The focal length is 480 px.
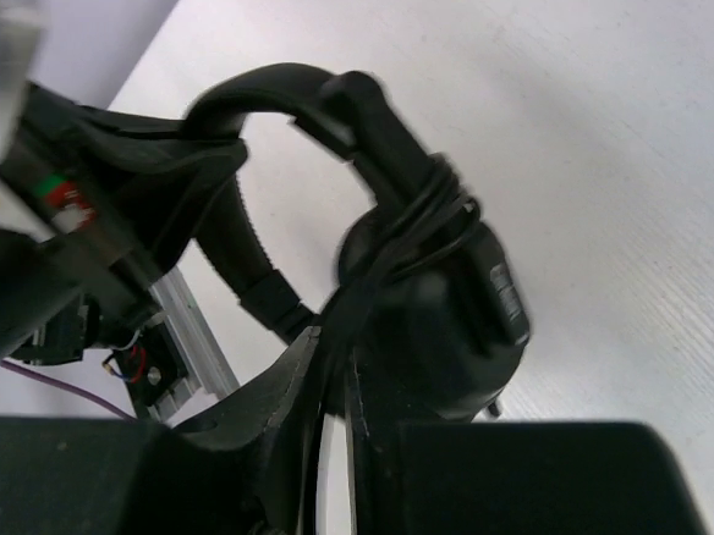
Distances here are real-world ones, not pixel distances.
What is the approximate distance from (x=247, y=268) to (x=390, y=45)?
10.56 inches

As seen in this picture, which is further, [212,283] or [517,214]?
[212,283]

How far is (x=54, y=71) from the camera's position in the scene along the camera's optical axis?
603 mm

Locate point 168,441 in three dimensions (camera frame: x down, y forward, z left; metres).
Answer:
(0.013, 0.036, 0.014)

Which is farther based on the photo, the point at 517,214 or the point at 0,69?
the point at 517,214

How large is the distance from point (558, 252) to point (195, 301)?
38.8cm

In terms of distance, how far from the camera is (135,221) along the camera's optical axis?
7.82 inches

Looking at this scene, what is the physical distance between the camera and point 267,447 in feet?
0.20

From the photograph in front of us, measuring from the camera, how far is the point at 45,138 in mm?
134

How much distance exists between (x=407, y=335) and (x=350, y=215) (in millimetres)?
269

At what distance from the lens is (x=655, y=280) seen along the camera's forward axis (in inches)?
12.02

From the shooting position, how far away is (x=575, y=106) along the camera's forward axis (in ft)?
1.13

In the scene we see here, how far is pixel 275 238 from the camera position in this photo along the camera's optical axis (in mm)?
471

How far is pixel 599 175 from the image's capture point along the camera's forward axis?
33.0 cm

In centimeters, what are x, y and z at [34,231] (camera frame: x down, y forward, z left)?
(-1.0, 13.2, 9.0)

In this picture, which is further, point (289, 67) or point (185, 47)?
point (185, 47)

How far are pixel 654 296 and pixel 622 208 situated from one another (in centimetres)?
6.1
